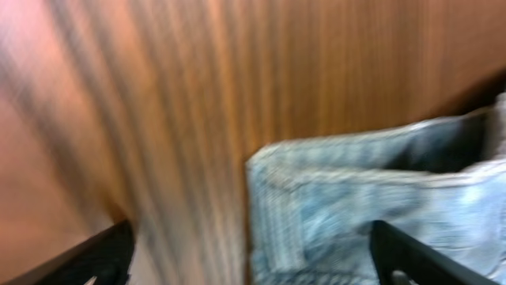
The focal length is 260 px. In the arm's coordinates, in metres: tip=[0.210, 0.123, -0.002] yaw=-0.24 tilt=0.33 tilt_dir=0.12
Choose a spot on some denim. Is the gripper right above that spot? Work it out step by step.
Denim: pixel (364, 163)
Where the gripper would land: (239, 208)
Error right in the picture ≈ 0.059 m
Error up in the picture ≈ 0.015 m
Picture right, in the arm's axes = (cos(yaw), sin(yaw)) = (cos(-0.24), sin(-0.24)) = (0.971, -0.238)
Picture up, in the arm's axes = (-sin(yaw), cos(yaw)) = (0.238, 0.971)
Move = error right · picture right + error up · picture up = 0.059 · (0.971, -0.238) + 0.015 · (0.238, 0.971) = (0.061, 0.001) m
New position = tip + move = (0.210, 0.123) + (0.061, 0.001) = (0.271, 0.124) m
Length of the move = √(0.061² + 0.001²) = 0.061 m
Lined up (within 0.02 m)? 0.061 ≥ 0.02, so no
